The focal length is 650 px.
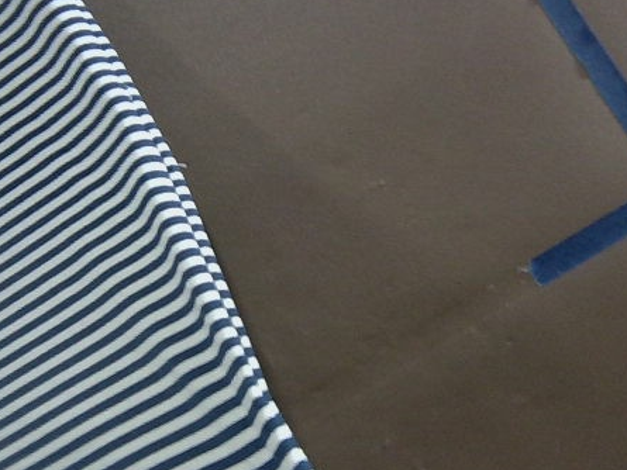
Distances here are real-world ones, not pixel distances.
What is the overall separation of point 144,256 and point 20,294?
1.78 inches

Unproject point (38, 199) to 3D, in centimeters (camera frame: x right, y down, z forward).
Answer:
(-9.7, -1.3, 22.6)

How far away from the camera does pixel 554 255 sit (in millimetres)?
232

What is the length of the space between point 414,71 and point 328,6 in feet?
0.132

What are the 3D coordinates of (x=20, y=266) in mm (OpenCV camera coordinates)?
(-101, 11, 220)

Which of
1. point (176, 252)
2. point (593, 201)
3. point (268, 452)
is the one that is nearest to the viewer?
point (268, 452)

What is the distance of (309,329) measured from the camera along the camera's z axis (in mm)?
234

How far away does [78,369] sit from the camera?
0.679 feet

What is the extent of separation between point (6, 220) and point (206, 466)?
0.366ft

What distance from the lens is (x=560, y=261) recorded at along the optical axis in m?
0.232

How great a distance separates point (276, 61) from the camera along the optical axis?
0.241 meters

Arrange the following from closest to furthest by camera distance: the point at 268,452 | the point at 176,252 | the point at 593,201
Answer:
the point at 268,452
the point at 176,252
the point at 593,201

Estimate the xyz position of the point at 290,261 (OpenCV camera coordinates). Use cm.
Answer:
(-0.8, 0.9, 23.6)

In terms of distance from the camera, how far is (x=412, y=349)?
9.13 inches

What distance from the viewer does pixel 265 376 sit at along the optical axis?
0.234 meters

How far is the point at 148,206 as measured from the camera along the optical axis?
0.713 ft

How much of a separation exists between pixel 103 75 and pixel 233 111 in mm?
48

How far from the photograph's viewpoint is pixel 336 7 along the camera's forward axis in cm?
24.1

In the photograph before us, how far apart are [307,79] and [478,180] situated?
72mm

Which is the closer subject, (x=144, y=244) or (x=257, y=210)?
(x=144, y=244)

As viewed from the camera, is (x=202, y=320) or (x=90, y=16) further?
(x=90, y=16)

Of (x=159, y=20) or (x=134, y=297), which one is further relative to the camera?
(x=159, y=20)

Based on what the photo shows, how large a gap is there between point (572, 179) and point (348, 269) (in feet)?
0.278
